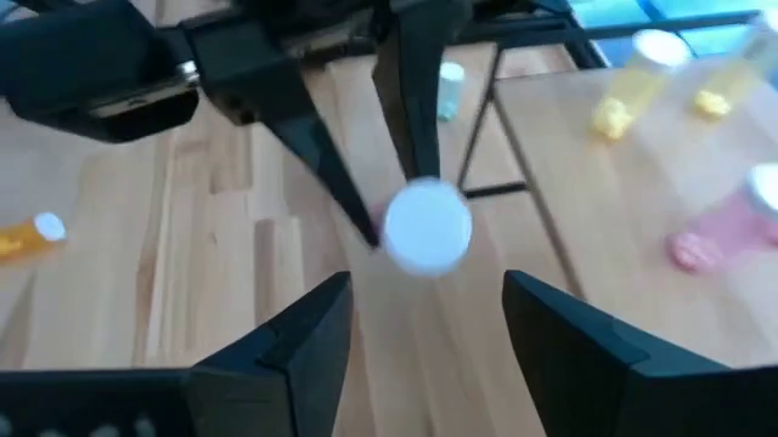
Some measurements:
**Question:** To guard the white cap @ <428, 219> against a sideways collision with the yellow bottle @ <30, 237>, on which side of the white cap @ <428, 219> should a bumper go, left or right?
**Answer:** Left

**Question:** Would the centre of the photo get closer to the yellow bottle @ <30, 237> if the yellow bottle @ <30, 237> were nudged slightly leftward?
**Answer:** No

